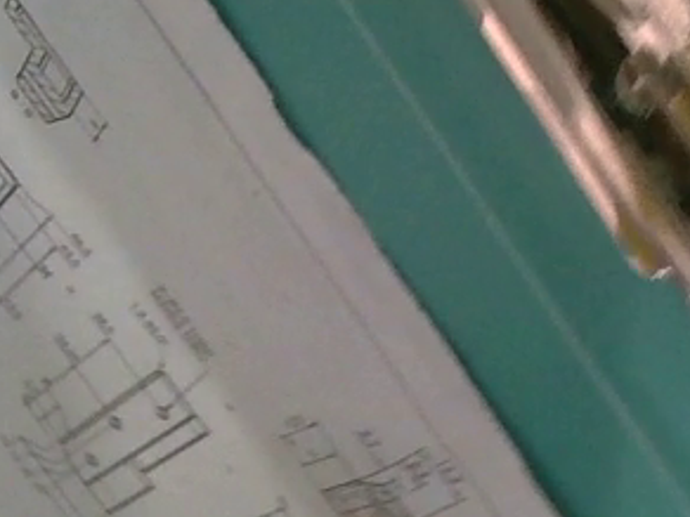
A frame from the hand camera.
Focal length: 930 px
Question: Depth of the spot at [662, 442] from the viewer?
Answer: 14.4cm

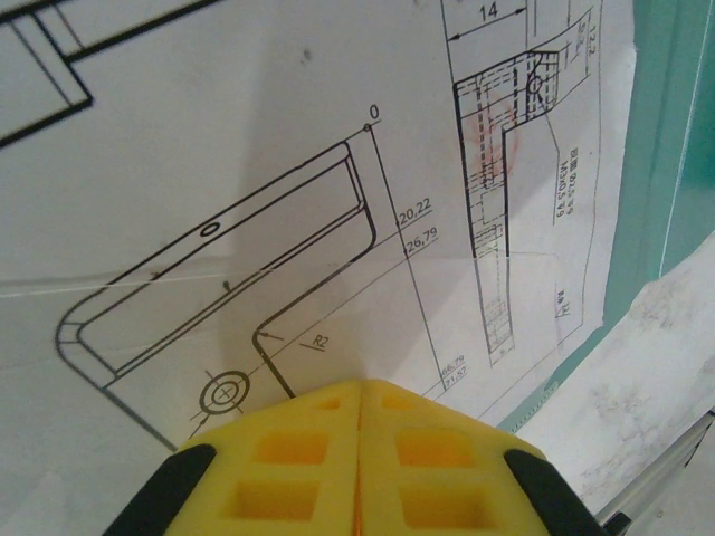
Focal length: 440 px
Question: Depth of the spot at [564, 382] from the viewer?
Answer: 16.1cm

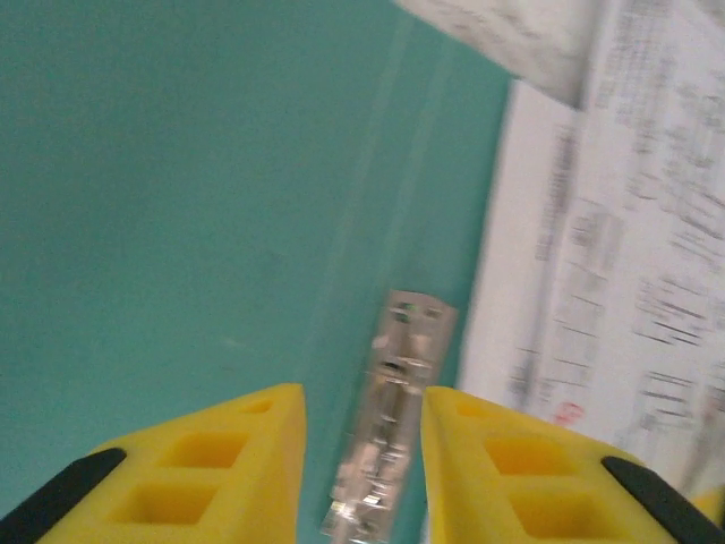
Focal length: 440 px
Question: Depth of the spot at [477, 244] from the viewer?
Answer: 19.1cm

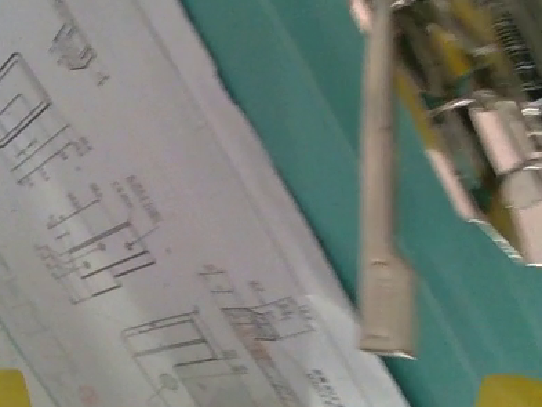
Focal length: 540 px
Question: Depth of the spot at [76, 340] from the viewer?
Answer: 24.7cm

